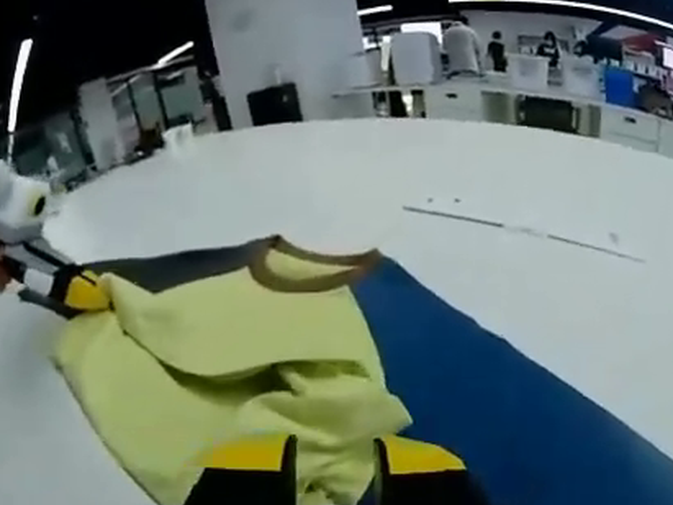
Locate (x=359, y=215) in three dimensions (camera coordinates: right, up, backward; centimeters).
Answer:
(2.7, 4.4, -41.2)

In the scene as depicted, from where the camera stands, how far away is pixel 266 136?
102.7cm

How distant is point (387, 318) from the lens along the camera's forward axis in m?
0.247

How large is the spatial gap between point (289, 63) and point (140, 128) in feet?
12.386

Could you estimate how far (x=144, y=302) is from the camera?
291 mm

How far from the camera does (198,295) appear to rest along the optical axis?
314 mm

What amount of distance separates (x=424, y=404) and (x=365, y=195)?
33.1cm

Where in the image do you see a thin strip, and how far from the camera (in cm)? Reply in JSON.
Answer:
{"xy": [508, 227], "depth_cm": 34.1}

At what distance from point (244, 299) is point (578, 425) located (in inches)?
10.77

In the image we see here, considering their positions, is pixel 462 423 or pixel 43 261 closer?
pixel 462 423

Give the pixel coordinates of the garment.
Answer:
[205,366]

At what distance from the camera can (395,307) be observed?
256 millimetres

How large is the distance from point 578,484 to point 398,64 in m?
2.514

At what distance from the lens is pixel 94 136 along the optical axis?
444.2cm

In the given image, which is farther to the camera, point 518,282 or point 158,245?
point 158,245

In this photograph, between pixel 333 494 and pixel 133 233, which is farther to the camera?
pixel 133 233

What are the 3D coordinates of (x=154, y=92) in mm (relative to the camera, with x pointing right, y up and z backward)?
(-3060, 2794, -4890)

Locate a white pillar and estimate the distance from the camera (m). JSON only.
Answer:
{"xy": [287, 38], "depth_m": 2.468}

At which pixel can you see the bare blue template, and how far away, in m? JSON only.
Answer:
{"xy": [557, 432], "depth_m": 0.142}

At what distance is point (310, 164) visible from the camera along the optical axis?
64.9cm

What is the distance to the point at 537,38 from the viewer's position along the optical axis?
4.625 meters
